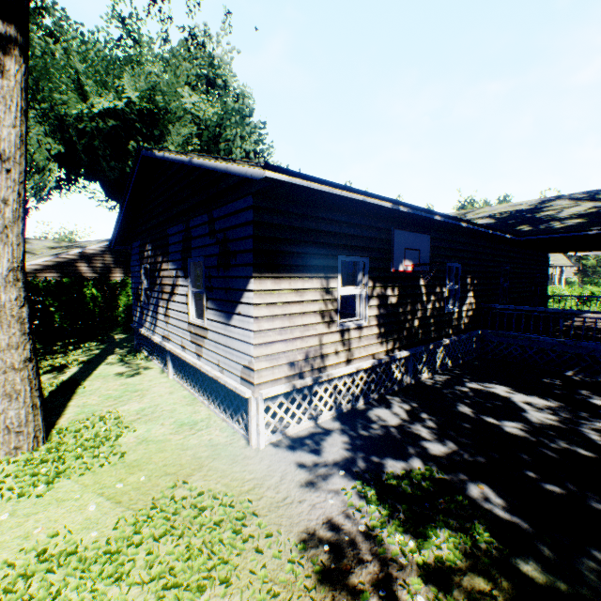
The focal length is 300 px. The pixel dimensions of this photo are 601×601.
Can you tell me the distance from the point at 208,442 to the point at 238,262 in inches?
135

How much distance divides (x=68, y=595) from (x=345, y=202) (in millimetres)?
6231

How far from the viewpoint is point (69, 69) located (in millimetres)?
21281

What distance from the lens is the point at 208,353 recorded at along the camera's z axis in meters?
6.78

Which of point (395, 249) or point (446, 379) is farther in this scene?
point (446, 379)

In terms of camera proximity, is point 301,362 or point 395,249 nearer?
point 301,362

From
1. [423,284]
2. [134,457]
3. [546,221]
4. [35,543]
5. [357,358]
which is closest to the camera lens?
[35,543]

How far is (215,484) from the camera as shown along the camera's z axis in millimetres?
4520

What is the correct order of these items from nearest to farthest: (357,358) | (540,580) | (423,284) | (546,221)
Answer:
(540,580) < (357,358) < (423,284) < (546,221)

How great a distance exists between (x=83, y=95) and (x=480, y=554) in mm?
27413

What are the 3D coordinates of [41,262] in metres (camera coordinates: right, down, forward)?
(-15.50, -2.28, 18.00)

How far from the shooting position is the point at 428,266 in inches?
321

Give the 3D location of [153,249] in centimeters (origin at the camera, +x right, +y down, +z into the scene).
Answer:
(-488, -170, 997)

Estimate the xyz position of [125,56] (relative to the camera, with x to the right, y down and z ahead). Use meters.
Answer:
(-15.80, -21.98, 27.11)

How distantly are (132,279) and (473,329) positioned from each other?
13.8 meters

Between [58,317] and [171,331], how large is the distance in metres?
9.35

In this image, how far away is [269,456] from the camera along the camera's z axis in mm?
5207

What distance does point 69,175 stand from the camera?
27766 millimetres

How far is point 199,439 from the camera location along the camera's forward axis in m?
5.75

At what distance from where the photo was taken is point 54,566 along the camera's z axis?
3.23 m

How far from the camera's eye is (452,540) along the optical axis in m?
3.53

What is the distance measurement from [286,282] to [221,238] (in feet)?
5.44

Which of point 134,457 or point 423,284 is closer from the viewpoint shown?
point 134,457
